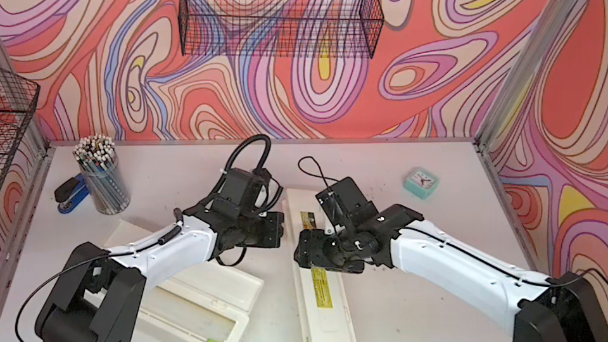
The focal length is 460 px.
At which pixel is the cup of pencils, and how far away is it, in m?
(97, 154), 0.953 m
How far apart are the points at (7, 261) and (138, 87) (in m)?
0.506
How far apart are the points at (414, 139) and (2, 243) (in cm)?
108.1
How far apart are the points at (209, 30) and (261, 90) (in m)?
0.200
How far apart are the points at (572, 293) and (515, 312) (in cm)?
5.9
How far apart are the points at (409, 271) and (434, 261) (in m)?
0.052
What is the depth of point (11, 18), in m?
0.986
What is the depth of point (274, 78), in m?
1.125
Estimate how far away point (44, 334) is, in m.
0.523
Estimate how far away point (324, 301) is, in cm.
82.4
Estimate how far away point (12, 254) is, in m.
1.051
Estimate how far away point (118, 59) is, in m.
1.080
